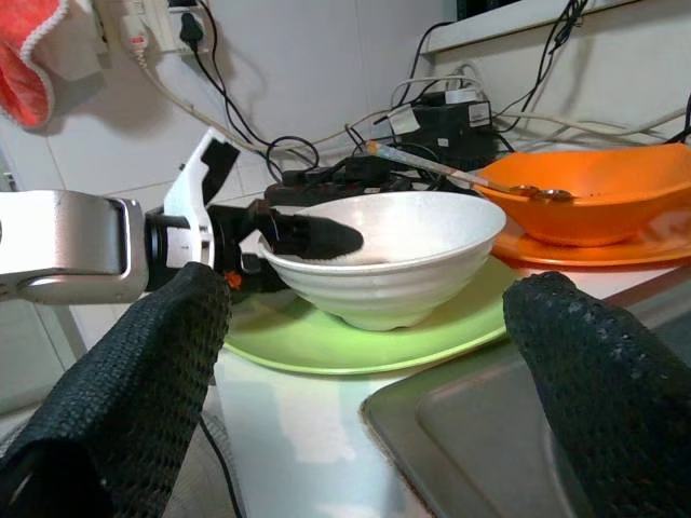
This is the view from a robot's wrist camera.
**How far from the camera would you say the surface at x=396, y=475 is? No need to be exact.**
The depth is 18 centimeters.

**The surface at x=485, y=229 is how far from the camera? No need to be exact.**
Looks like 27 centimeters.

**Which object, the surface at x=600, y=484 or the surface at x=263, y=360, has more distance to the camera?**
The surface at x=263, y=360 is the more distant one.

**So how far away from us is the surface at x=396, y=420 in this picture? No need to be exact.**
I'd say 20 centimeters.

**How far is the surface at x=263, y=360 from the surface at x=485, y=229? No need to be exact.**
The distance is about 16 centimeters.

